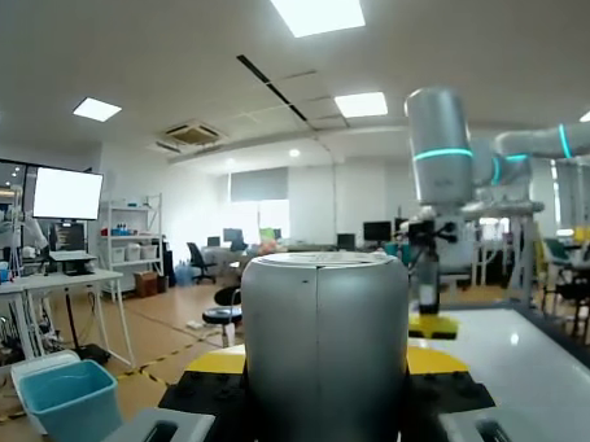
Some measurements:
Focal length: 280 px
- Determine the distance from the point at (x=327, y=130) to the point at (x=100, y=182). Use cm. Just the number.
= 326
- Let me know the depth of the point at (x=100, y=182). Use cm. Just the number.
= 178
- Check whether the distance from the camera to the point at (x=353, y=101) is below 100 cm. Write 1 for yes and 0 for no.
= 0
- What's the depth to the point at (x=416, y=64)? Use cm. Just the number.
= 220
- farther from camera: the point at (x=428, y=61) or the point at (x=130, y=309)?
= point at (x=130, y=309)
- Tell me the distance between the camera and the point at (x=436, y=283). Use cm. Just the number.
= 37
- Where along the depth axis is the point at (x=327, y=130), counting from the camera? Use cm. Just the number.
= 408
